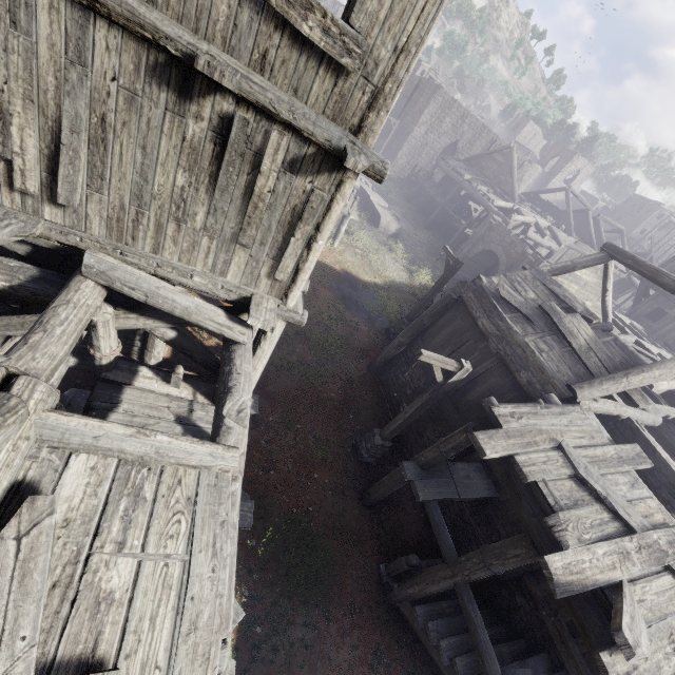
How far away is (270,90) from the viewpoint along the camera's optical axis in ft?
12.8

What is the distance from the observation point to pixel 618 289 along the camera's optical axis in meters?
39.4

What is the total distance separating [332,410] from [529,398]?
5993 millimetres

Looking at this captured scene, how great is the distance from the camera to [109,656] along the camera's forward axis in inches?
104

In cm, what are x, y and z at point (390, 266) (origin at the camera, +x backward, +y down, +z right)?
(-2214, -467, 349)

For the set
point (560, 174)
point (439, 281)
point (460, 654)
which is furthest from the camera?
point (560, 174)

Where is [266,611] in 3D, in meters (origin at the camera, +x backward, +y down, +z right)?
(-7.05, 5.71, -1.49)

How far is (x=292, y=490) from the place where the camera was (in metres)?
9.05

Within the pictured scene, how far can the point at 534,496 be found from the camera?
5875 millimetres

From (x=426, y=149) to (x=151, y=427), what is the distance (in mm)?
40835

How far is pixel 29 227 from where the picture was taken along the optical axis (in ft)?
14.3

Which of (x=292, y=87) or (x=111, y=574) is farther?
(x=292, y=87)

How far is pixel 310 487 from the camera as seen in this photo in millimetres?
9359

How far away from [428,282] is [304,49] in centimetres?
2084

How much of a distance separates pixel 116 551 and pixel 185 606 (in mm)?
809

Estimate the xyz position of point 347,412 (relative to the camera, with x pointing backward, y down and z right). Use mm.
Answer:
(-11898, 2659, 353)

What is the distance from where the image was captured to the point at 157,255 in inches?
202

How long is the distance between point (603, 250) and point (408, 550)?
12030 millimetres

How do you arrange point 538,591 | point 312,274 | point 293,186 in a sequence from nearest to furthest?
1. point 293,186
2. point 538,591
3. point 312,274

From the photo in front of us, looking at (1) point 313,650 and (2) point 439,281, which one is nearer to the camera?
(1) point 313,650

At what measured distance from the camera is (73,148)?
4.00m

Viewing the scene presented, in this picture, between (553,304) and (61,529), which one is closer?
(61,529)

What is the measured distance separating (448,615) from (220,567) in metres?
6.86
